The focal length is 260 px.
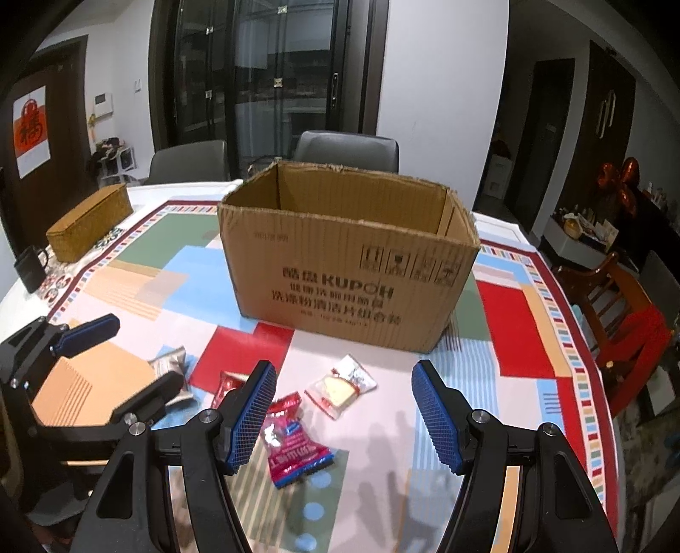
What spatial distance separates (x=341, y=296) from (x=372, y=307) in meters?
0.031

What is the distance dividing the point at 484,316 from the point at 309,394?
0.262m

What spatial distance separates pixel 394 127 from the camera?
1.093m

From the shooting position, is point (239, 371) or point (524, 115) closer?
point (239, 371)

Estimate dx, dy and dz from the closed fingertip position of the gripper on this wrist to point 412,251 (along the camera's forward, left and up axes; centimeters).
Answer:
(6.5, -5.2, 6.8)

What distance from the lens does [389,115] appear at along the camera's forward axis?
105.7 cm

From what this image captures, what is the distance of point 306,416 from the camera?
0.741ft

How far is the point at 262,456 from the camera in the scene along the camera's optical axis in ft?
0.631

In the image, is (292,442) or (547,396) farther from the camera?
(547,396)

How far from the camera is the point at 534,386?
24.9 centimetres

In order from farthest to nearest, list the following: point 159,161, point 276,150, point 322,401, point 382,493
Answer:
point 276,150 → point 159,161 → point 322,401 → point 382,493

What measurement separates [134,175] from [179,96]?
2.239ft

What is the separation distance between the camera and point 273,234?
211mm

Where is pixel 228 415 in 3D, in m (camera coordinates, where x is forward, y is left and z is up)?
(0.076, 0.039, -0.042)

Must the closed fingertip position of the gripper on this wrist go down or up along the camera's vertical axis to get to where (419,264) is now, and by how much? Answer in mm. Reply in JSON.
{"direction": "up", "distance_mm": 59}

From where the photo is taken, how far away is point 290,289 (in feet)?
0.826

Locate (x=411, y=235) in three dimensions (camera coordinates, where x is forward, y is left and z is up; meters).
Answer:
(0.186, -0.050, 0.042)

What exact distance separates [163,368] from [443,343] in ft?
1.035

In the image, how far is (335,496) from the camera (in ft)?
0.562

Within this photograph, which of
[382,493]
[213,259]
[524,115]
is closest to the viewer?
[382,493]

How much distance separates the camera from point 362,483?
18.2 cm

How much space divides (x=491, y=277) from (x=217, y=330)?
1.421 ft

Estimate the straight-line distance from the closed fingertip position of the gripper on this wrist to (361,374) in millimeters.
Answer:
133

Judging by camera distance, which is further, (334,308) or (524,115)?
(524,115)

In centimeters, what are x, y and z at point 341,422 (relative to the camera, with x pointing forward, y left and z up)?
(22.4, 0.2, -12.1)

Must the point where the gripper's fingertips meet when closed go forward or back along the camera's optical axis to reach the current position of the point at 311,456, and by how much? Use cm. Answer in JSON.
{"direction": "forward", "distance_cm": 5.6}

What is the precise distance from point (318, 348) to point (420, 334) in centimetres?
11.1
